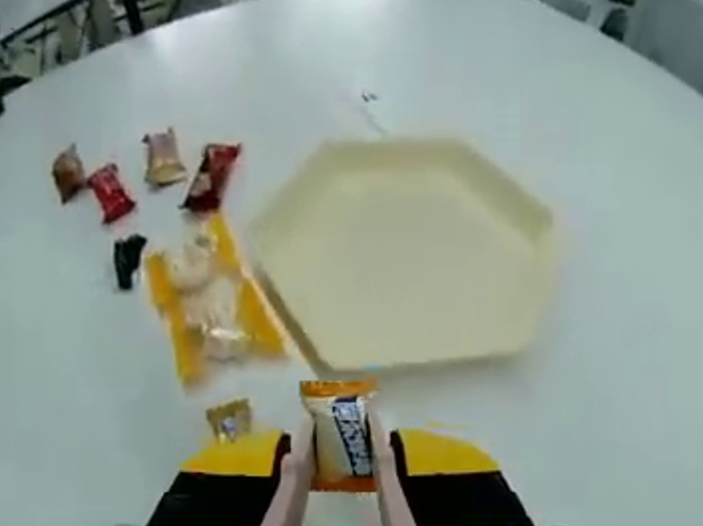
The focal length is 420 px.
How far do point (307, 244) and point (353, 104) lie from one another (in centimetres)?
20.7

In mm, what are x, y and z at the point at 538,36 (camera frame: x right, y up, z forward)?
(323, 379, 594)

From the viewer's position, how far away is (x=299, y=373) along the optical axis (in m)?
0.251

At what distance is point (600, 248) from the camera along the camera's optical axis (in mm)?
309

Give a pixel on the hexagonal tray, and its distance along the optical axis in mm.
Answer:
(403,256), 299 mm

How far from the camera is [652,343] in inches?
9.93

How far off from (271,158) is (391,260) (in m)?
0.159

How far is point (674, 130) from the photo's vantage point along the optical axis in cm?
43.4

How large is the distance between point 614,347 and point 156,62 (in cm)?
66.4

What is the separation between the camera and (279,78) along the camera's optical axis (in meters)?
0.477

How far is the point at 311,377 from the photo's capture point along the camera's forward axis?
248 mm

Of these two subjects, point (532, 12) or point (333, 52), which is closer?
point (333, 52)

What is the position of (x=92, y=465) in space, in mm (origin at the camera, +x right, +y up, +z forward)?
(-158, -128, 204)

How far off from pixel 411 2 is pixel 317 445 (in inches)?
30.64

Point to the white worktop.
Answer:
[692,401]

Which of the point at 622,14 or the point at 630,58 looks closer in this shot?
the point at 630,58

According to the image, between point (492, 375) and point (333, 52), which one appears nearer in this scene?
point (492, 375)

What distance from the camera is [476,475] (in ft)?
0.267

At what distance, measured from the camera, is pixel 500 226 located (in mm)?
313
